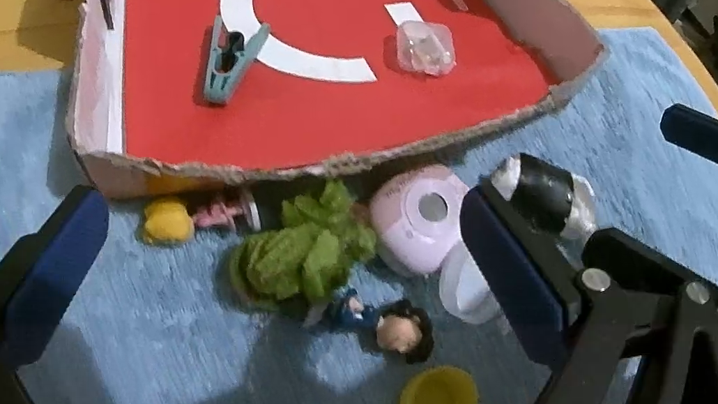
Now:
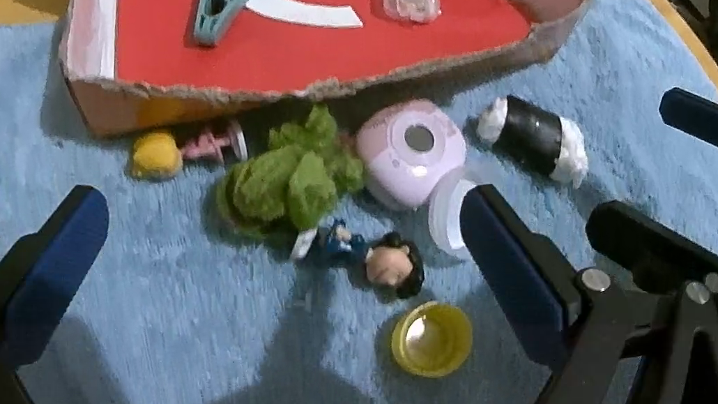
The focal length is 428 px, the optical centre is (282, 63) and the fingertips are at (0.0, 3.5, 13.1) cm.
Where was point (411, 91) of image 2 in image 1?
[425, 153]
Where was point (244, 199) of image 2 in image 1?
[258, 277]
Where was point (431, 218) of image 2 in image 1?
[441, 285]
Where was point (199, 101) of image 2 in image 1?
[212, 179]
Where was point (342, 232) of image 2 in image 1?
[355, 303]
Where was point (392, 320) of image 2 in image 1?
[400, 384]
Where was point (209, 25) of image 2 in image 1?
[220, 83]
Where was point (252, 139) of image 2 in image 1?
[264, 206]
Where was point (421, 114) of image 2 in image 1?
[435, 182]
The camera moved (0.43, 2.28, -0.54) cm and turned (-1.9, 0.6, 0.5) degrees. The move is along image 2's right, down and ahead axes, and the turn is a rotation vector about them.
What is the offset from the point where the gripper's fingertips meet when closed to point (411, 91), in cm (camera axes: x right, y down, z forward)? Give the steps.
Match in image 1: (425, 153)
Lens distortion: too large to triangulate
Depth ≈ 20.5 cm
Right of the camera ≈ 6.4 cm
Down from the camera ≈ 1.4 cm
Offset = (right, down, depth) − fingertips = (6.4, 1.4, 20.5) − (0.0, 3.5, 13.1) = (6.4, -2.1, 7.4) cm
Between the fingers? no
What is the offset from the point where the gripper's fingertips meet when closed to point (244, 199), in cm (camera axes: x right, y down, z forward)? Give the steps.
Match in image 1: (258, 277)
Lens distortion: too large to triangulate
Depth ≈ 14.4 cm
Right of the camera ≈ -1.3 cm
Down from the camera ≈ 4.8 cm
Offset = (right, down, depth) − fingertips = (-1.3, 4.8, 14.4) − (0.0, 3.5, 13.1) = (-1.3, 1.3, 1.3) cm
Between the fingers? maybe
